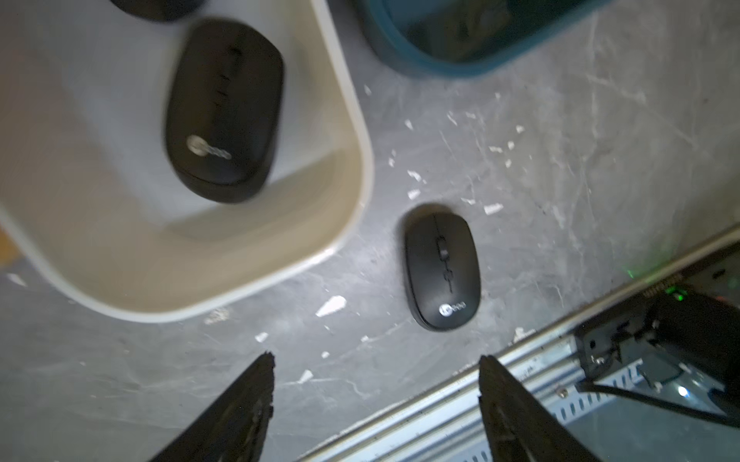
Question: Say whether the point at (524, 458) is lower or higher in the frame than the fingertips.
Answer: lower

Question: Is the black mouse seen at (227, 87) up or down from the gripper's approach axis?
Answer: up

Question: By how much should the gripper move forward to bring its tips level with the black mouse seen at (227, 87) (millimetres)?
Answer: 97 millimetres

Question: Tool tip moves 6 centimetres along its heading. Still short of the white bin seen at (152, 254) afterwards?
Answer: yes

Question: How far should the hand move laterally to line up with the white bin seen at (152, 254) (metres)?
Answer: left 0.157 metres

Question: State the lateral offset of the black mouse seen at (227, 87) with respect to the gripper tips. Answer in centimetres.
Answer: left 8.0 centimetres

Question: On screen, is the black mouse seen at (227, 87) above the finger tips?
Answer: yes

